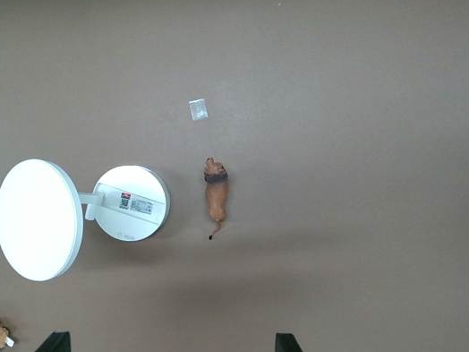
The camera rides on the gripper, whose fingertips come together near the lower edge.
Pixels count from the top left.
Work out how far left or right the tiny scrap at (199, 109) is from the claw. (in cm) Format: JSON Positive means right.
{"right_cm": 1.4}
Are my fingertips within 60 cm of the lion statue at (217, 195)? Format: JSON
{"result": true}
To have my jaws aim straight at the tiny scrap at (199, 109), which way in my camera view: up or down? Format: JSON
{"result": "up"}
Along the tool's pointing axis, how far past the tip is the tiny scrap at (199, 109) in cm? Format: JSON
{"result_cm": 39.5}
